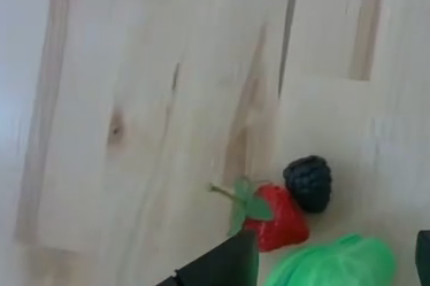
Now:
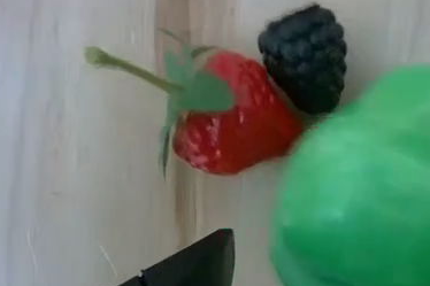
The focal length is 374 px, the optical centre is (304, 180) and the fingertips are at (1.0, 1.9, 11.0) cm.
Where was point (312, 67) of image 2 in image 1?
[310, 190]
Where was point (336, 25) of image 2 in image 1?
[325, 167]
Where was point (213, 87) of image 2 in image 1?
[262, 207]
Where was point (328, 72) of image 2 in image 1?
[319, 193]
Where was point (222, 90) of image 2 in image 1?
[267, 209]
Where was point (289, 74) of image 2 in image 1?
[298, 192]
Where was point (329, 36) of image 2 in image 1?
[321, 174]
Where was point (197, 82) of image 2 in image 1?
[253, 201]
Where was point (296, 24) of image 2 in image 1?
[303, 168]
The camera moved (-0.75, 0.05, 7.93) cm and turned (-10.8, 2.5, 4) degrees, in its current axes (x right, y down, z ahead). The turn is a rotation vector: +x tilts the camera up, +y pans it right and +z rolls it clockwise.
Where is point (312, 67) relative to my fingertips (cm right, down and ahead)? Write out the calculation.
Match in image 1: (310, 190)
Lens distortion: small
Corrected for the turn = (310, 190) rotated by (10.8, -2.5, -4) degrees = (292, 119)
Parallax in y = 119 - 67 = 52 px
Pixels from centre = 119 - 180 = -61 px
Depth = (focal length * move down - pixels from centre * move ahead) / parallax = (374 * 0.05 - (-61) * 7.93) / 52 = (18.7 - (-483.73)) / 52 = 502.43 / 52 = 9.7 cm
Right of the camera = (x - centre x) * depth / focal length = (312 - 304) * 9.7 / 374 = 0.2 cm
Down from the camera = (y - centre y) * depth / focal length = (67 - 180) * 9.7 / 374 = -2.9 cm
From the fingertips = (right, down, depth) - fingertips = (0.2, -2.9, 9.7) - (1.0, 1.9, 11.0) = (-0.8, -4.8, -1.3) cm
If I closed now, would that point be between the fingertips? no
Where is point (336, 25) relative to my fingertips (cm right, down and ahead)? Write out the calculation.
Match in image 1: (325, 167)
Lens distortion: small
Corrected for the turn = (325, 167) rotated by (10.8, -2.5, -4) degrees = (305, 94)
Parallax in y = 94 - 25 = 69 px
Pixels from centre = 94 - 180 = -86 px
Depth = (focal length * move down - pixels from centre * move ahead) / parallax = (374 * 0.05 - (-86) * 7.93) / 69 = (18.7 - (-681.98)) / 69 = 700.68 / 69 = 10.2 cm
Right of the camera = (x - centre x) * depth / focal length = (336 - 304) * 10.2 / 374 = 0.9 cm
Down from the camera = (y - centre y) * depth / focal length = (25 - 180) * 10.2 / 374 = -4.2 cm
From the fingertips = (right, down, depth) - fingertips = (0.9, -4.2, 10.2) - (1.0, 1.9, 11.0) = (-0.1, -6.1, -0.8) cm
If I closed now, would that point be between the fingertips? no
